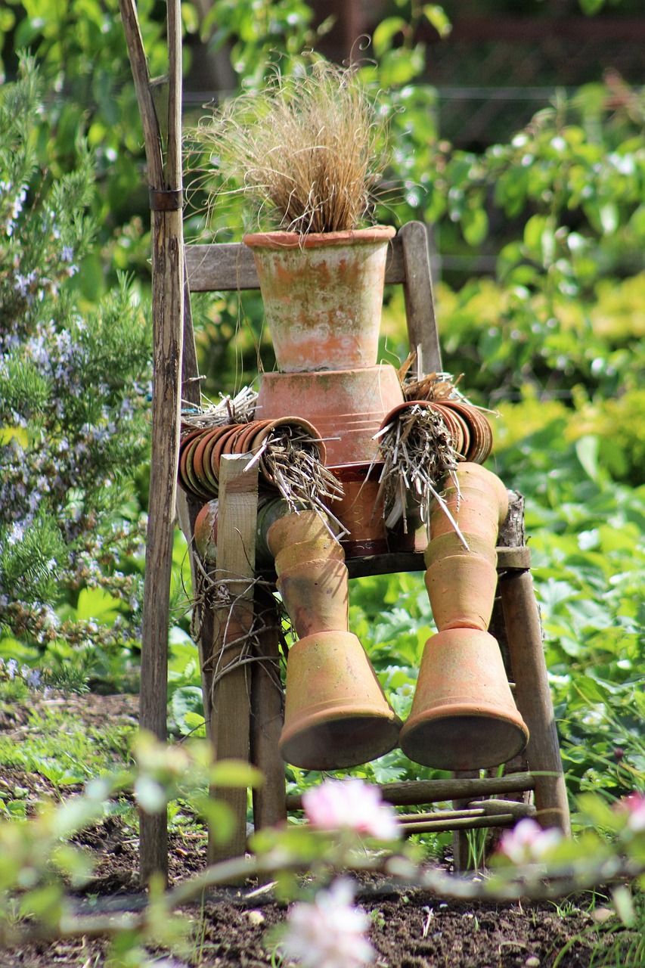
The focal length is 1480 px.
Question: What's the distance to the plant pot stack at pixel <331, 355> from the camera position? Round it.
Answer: 196 cm, roughly.

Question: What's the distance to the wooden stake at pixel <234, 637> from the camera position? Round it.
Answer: 185 cm, roughly.

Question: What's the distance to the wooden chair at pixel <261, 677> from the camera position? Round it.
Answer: 186 cm, roughly.

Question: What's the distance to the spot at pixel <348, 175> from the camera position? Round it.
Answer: 197 cm, roughly.

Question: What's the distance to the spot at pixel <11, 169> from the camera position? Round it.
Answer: 240 cm, roughly.

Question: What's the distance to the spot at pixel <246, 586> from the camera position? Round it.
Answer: 184 cm, roughly.

